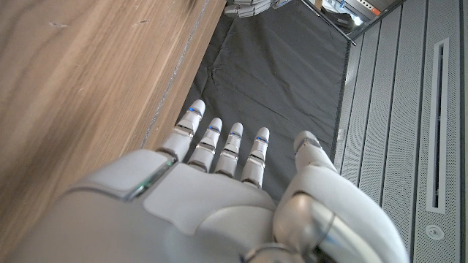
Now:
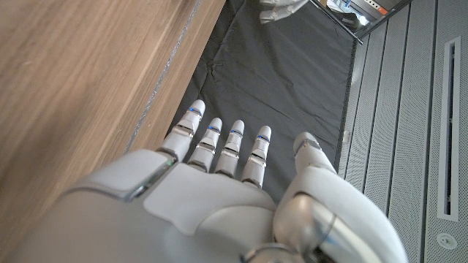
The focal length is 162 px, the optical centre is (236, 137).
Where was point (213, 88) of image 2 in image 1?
[214, 91]
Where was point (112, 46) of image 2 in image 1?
[134, 65]
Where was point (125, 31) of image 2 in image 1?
[144, 51]
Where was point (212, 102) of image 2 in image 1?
[212, 105]
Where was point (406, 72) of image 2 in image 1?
[398, 72]
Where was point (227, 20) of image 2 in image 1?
[225, 25]
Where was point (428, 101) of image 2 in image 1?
[418, 100]
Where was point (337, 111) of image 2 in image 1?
[332, 111]
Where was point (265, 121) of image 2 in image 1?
[263, 122]
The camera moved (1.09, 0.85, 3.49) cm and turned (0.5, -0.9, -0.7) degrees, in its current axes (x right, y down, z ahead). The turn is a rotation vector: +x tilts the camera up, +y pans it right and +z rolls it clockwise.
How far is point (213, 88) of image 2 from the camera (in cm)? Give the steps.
Match in image 1: (214, 91)
Lens distortion: small
With the camera's turn undone = (214, 91) rotated by (-0.5, 0.9, 0.7) degrees = (217, 92)
Disparity in x = 217 - 213 = 4 px, too small to triangulate
Estimated depth: about 68.1 cm
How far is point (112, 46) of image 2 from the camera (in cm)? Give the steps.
Match in image 1: (134, 65)
Lens distortion: small, but non-square pixels can throw off triangulation
Estimated depth: about 19.1 cm
